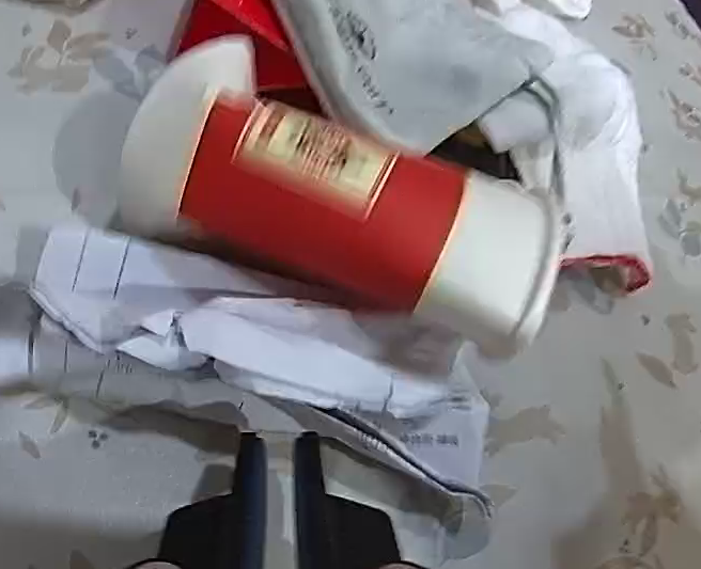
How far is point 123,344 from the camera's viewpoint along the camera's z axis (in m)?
0.117

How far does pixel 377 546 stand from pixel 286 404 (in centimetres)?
4.2

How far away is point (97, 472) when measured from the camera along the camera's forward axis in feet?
0.421

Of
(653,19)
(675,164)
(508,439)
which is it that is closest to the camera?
(508,439)

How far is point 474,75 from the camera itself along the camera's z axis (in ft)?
0.611

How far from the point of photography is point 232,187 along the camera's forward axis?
0.385 ft

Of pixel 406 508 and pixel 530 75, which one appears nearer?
pixel 406 508

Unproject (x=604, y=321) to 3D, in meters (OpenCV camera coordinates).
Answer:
(0.085, 0.012, 0.208)

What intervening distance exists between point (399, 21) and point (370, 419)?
0.381ft

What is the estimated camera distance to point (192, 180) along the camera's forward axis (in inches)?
4.65

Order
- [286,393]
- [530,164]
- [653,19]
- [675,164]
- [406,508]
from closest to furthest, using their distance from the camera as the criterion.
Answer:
[286,393]
[406,508]
[530,164]
[675,164]
[653,19]

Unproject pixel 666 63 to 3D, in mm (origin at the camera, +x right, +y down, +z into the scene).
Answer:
(181, -122, 326)

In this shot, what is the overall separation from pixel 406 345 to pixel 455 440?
3.0 cm

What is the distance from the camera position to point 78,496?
0.408 ft

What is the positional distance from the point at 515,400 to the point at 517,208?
7.6cm

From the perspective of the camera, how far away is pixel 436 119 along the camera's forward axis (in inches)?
6.89

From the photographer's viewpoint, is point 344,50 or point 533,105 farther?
point 533,105

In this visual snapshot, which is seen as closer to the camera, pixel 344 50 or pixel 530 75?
pixel 344 50

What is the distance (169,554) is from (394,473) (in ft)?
0.264

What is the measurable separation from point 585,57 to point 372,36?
3.51 inches

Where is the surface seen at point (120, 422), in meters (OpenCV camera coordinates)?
(-0.050, 0.030, 0.136)

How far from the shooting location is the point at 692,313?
0.230 metres

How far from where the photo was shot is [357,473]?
15.1cm
